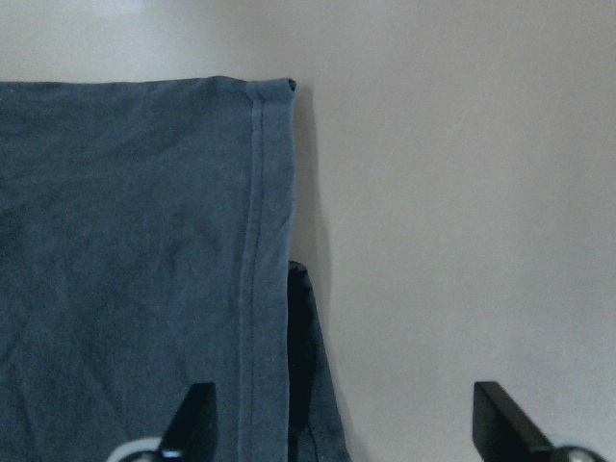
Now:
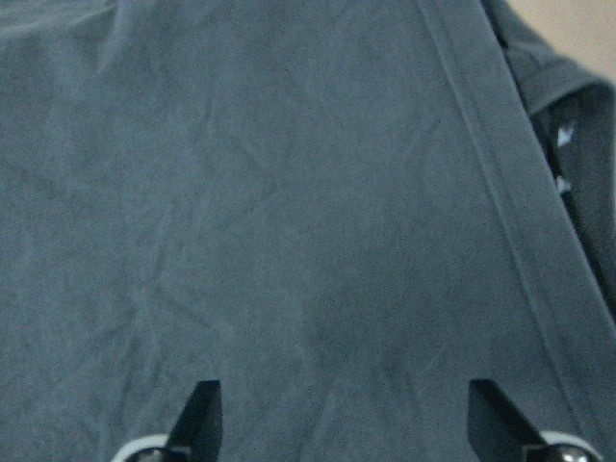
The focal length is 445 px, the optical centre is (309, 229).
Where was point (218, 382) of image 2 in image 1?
moved
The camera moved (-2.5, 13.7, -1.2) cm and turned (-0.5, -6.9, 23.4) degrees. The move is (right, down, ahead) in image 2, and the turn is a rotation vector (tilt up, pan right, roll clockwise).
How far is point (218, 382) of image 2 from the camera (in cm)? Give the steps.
Same point in image 1: it moved, so can't triangulate
Estimated depth ≈ 13.9 cm
